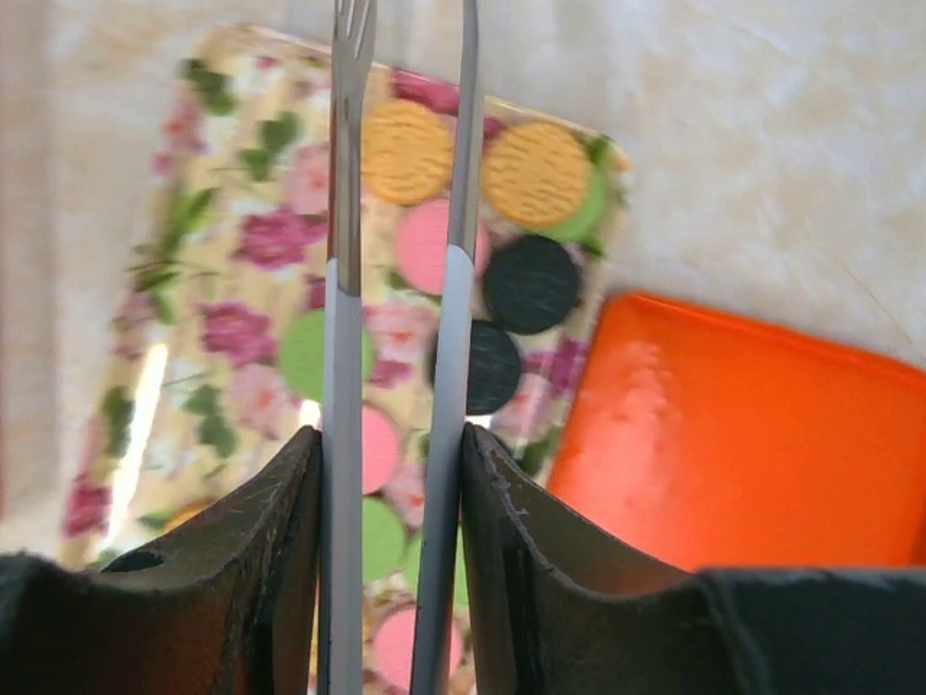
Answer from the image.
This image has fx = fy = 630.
Q1. To shift the view from the orange lid toward the orange cookie near (x=533, y=167), should the camera pan right or left?
A1. left

Q2. In standard pixel coordinates, does the orange cookie near (x=533, y=167) have a smaller x-coordinate than the orange lid?
A2. yes

